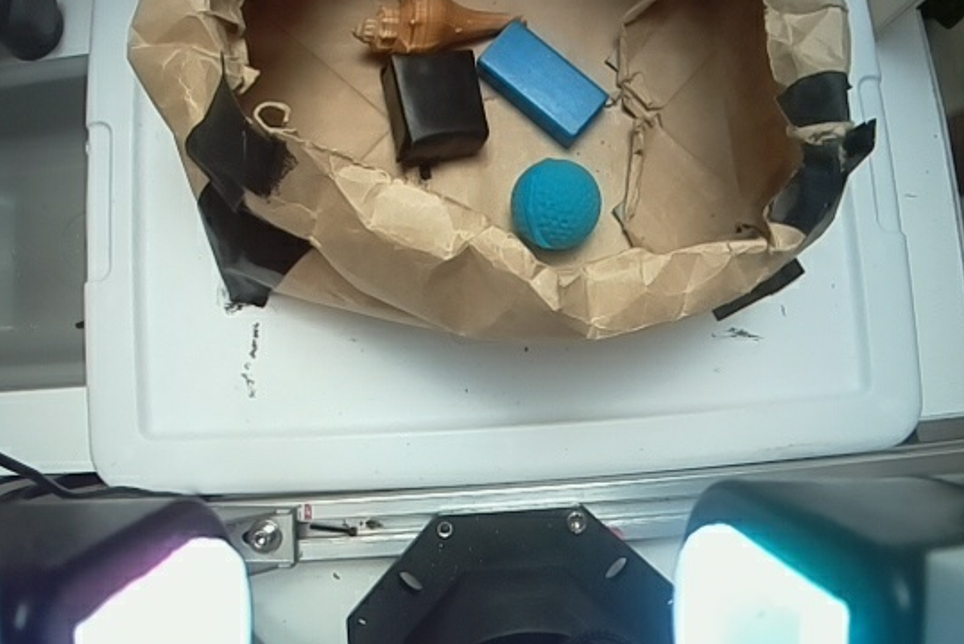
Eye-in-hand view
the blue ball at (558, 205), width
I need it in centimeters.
About 4.1 cm, judging by the image.
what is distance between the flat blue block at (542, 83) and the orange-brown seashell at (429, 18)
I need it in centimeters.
Roughly 6.2 cm in a straight line.
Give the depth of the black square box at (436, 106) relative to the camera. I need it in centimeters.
Its depth is about 27.3 cm.
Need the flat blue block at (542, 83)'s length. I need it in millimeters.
I'd put the flat blue block at (542, 83) at 62 mm.
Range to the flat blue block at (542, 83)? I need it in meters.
It's roughly 0.287 m from the lens.
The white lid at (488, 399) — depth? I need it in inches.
Looks like 11.2 in.
